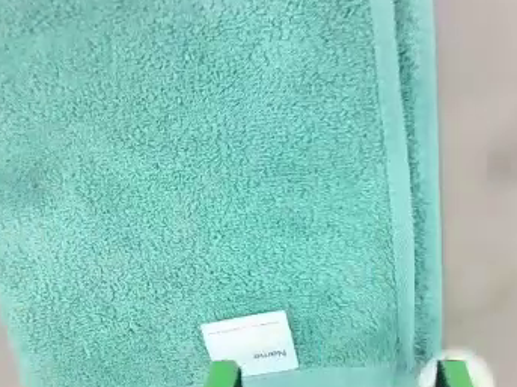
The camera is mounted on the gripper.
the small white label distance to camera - 22.0 centimetres.
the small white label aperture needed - 3.5 centimetres.
